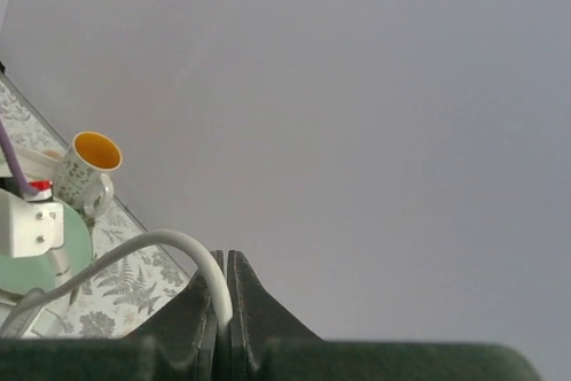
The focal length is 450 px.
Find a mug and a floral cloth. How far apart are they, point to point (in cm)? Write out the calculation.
Mug: at (83, 184), depth ≈ 76.3 cm
Floral cloth: at (135, 287), depth ≈ 79.4 cm
Difference across the image ≈ 19.9 cm
Depth difference = 79.4 − 76.3 = 3.1 cm
Distance = √(difference across the image² + depth difference²) = √(19.9² + 3.1²) = 20.1 cm
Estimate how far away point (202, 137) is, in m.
0.77
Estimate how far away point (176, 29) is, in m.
0.73
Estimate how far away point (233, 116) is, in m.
0.73
